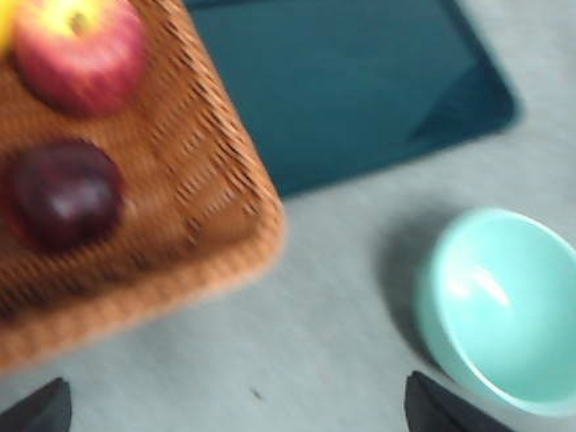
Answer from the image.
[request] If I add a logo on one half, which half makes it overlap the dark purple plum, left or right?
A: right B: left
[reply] B
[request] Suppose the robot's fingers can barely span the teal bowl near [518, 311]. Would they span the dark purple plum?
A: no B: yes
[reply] B
